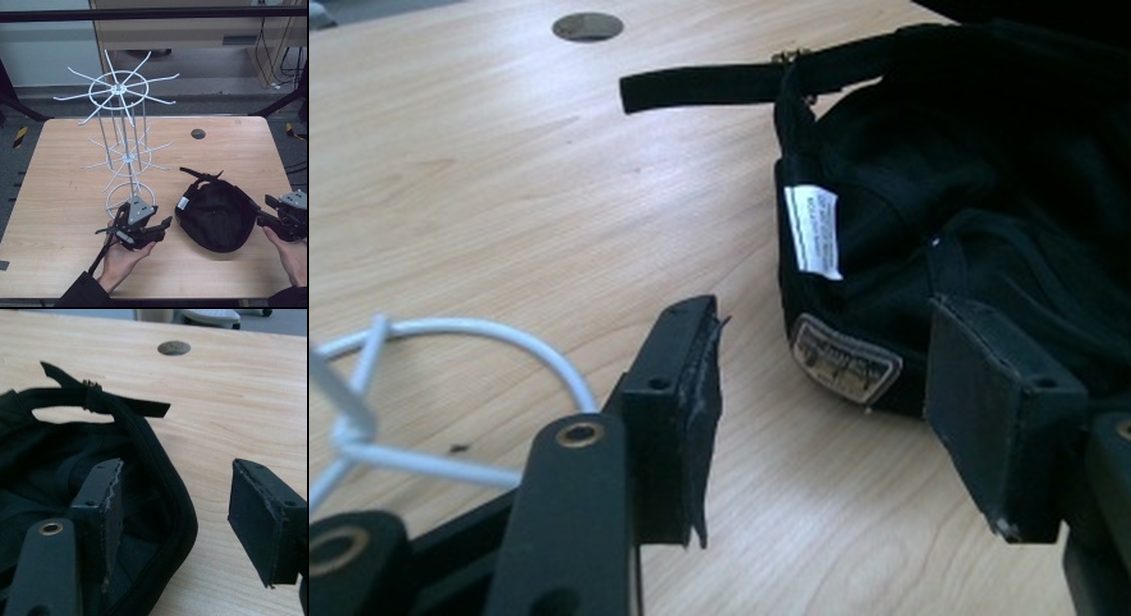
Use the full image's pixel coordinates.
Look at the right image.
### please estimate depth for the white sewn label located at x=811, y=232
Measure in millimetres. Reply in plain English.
The white sewn label located at x=811, y=232 lies at roughly 168 millimetres from the camera.

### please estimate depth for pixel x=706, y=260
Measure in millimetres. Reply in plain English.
Pixel x=706, y=260 lies at roughly 254 millimetres from the camera.

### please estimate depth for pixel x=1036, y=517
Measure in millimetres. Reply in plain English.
Pixel x=1036, y=517 lies at roughly 73 millimetres from the camera.

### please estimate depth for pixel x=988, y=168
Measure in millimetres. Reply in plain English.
Pixel x=988, y=168 lies at roughly 248 millimetres from the camera.

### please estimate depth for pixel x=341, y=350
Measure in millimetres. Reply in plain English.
Pixel x=341, y=350 lies at roughly 220 millimetres from the camera.

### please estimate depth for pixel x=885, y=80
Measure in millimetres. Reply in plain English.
Pixel x=885, y=80 lies at roughly 249 millimetres from the camera.

